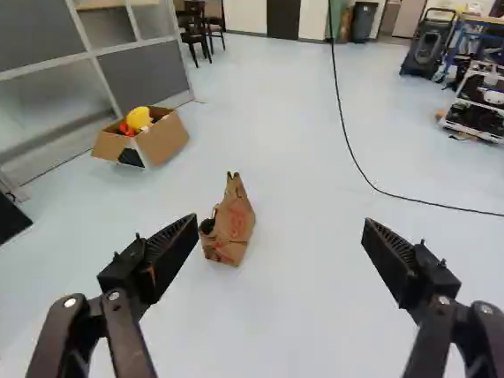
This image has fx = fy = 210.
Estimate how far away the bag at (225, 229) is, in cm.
103.5
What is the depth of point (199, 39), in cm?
388.7
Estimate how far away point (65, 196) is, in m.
1.394
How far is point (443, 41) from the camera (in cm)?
292.9
